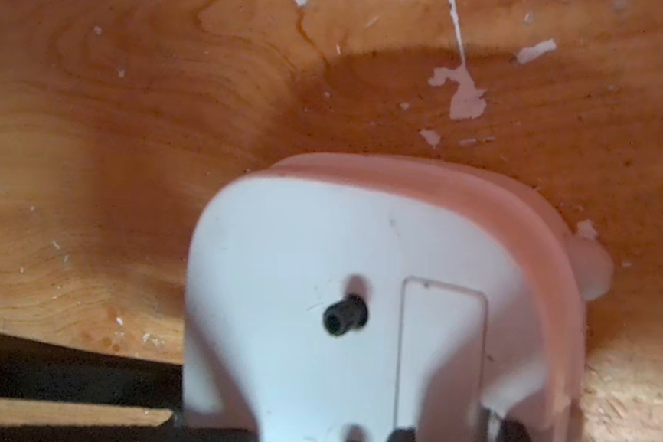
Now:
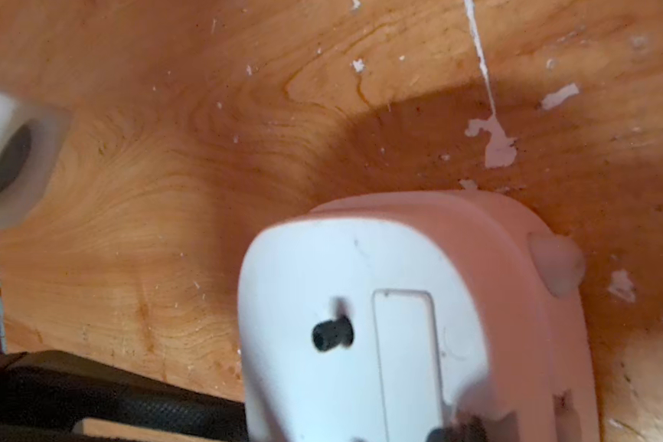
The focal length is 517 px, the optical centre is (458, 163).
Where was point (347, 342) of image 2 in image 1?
moved
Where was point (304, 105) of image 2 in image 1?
[223, 38]
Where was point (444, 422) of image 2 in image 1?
moved
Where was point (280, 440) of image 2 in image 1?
[223, 406]
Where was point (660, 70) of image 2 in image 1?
[639, 34]
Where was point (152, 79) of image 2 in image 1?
out of view
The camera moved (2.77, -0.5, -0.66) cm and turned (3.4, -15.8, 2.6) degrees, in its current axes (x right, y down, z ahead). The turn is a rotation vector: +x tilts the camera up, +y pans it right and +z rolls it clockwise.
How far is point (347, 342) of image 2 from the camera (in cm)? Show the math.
Match in image 1: it moved, so can't triangulate
Depth by eye: about 11.1 cm
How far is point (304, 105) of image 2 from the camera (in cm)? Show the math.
Match in image 1: (223, 38)
Lens distortion: small, but non-square pixels can throw off triangulation
Depth by eye: about 18.8 cm
